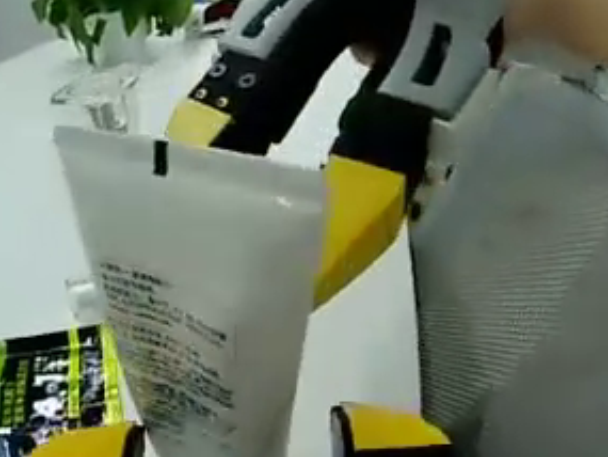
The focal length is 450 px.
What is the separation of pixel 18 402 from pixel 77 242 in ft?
0.574

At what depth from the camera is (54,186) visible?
17.46 inches

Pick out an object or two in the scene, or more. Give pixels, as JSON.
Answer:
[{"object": "white tube", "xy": [188, 334]}]

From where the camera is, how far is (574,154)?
0.790 feet

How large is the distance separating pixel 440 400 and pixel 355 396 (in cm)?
6.9

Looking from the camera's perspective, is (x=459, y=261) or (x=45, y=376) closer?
(x=45, y=376)

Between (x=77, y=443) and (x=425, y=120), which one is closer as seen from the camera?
(x=77, y=443)

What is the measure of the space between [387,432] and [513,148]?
0.254 m

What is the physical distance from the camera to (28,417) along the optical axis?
0.208m

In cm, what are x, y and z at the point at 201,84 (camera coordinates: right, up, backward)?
(-3.1, 4.5, -13.2)

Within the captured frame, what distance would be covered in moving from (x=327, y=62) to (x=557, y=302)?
18.9 cm

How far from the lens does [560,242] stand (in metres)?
0.240

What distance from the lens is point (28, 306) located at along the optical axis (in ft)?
0.947

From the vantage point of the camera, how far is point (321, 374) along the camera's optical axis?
25.8cm

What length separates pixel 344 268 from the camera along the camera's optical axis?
0.347ft

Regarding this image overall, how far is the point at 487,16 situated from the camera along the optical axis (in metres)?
0.120

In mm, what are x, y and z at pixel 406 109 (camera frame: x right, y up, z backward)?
(28, 31, -114)

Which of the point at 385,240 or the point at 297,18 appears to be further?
the point at 297,18
